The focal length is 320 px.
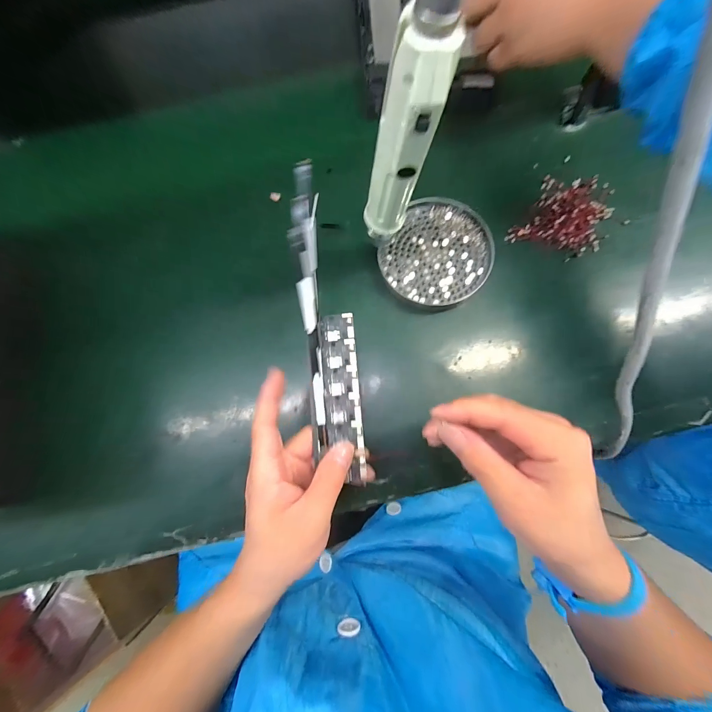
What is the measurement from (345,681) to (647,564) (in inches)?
52.73

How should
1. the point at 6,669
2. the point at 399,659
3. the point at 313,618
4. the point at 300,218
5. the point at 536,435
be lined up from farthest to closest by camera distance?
the point at 6,669
the point at 313,618
the point at 399,659
the point at 300,218
the point at 536,435

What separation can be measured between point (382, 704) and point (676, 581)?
4.457 ft

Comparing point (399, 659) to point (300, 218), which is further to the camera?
point (399, 659)

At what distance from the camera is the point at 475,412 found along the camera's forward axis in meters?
0.191

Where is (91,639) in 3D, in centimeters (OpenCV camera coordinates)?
(-56.0, 60.1, 67.1)

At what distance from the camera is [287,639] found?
0.260 m

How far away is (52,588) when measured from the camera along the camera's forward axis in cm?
73.6

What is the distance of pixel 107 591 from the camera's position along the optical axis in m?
0.456

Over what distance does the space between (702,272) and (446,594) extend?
0.449 meters

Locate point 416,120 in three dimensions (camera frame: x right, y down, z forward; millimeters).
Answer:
(31, -120, 161)

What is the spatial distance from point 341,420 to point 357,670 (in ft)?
0.578

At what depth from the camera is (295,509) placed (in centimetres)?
21.9

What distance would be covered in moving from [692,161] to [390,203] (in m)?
0.162

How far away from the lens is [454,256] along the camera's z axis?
0.325m

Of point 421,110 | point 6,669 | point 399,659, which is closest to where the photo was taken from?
point 421,110

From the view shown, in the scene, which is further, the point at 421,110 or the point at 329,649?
the point at 329,649

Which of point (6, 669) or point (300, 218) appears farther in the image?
point (6, 669)

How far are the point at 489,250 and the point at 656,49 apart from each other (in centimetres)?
15.9

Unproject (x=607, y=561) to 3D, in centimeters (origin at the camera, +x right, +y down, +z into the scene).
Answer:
(15.4, 12.6, 19.3)

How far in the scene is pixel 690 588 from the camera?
98.0 cm

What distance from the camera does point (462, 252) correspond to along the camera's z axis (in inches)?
12.83

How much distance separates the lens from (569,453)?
0.592ft
